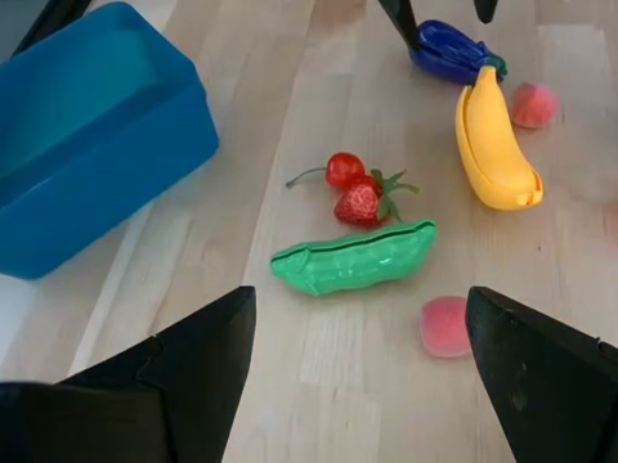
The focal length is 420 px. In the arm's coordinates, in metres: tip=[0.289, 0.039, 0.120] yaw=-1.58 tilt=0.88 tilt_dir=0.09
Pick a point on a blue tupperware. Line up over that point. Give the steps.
Blue tupperware: pixel (68, 135)
Spot straight below the gripper: (377, 390)
Gap right in the picture ≈ -0.237 m
Gap up in the picture ≈ 0.204 m
Picture right, in the arm's axes = (cos(yaw), sin(yaw)) = (cos(-1.58), sin(-1.58)) = (-0.009, -1.000)
Picture up, in the arm's axes = (-sin(yaw), cos(yaw)) = (1.000, -0.009)
Move = gap right * picture right + gap up * picture up = -0.237 * (-0.009, -1.000) + 0.204 * (1.000, -0.009) = (0.206, 0.235) m
Target = tip + move = (0.289, 0.039) + (0.206, 0.235) = (0.495, 0.274) m
Length of the move = sqrt(0.206^2 + 0.235^2) = 0.313 m
Already lined up (within 0.02 m)? 0.313 >= 0.02, so no
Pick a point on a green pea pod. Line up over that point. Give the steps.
Green pea pod: pixel (354, 261)
Spot straight below the gripper: (377, 390)
Gap right in the picture ≈ -0.007 m
Gap up in the picture ≈ 0.062 m
Picture right, in the arm's axes = (cos(yaw), sin(yaw)) = (cos(-1.58), sin(-1.58)) = (-0.009, -1.000)
Picture up, in the arm's axes = (-sin(yaw), cos(yaw)) = (1.000, -0.009)
Move = gap right * picture right + gap up * picture up = -0.007 * (-0.009, -1.000) + 0.062 * (1.000, -0.009) = (0.062, 0.006) m
Target = tip + move = (0.289, 0.039) + (0.062, 0.006) = (0.351, 0.045) m
Length of the move = sqrt(0.062^2 + 0.006^2) = 0.062 m
Already lined up (within 0.02 m)? 0.062 >= 0.02, so no
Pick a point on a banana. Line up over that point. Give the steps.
Banana: pixel (506, 181)
Spot straight below the gripper: (377, 390)
Gap right in the picture ≈ 0.078 m
Gap up in the picture ≈ 0.100 m
Picture right, in the arm's axes = (cos(yaw), sin(yaw)) = (cos(-1.58), sin(-1.58)) = (-0.009, -1.000)
Picture up, in the arm's axes = (-sin(yaw), cos(yaw)) = (1.000, -0.009)
Move = gap right * picture right + gap up * picture up = 0.078 * (-0.009, -1.000) + 0.100 * (1.000, -0.009) = (0.099, -0.079) m
Target = tip + move = (0.289, 0.039) + (0.099, -0.079) = (0.388, -0.040) m
Length of the move = sqrt(0.099^2 + (-0.079)^2) = 0.127 m
Already lined up (within 0.02 m)? 0.127 >= 0.02, so no
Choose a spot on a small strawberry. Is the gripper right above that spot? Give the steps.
Small strawberry: pixel (366, 206)
Spot straight below the gripper: (377, 390)
Gap right in the picture ≈ 0.001 m
Gap up in the picture ≈ 0.097 m
Picture right, in the arm's axes = (cos(yaw), sin(yaw)) = (cos(-1.58), sin(-1.58)) = (-0.009, -1.000)
Picture up, in the arm's axes = (-sin(yaw), cos(yaw)) = (1.000, -0.009)
Move = gap right * picture right + gap up * picture up = 0.001 * (-0.009, -1.000) + 0.097 * (1.000, -0.009) = (0.097, -0.002) m
Target = tip + move = (0.289, 0.039) + (0.097, -0.002) = (0.386, 0.037) m
Length of the move = sqrt(0.097^2 + (-0.002)^2) = 0.097 m
Lined up (within 0.02 m)? 0.097 >= 0.02, so no
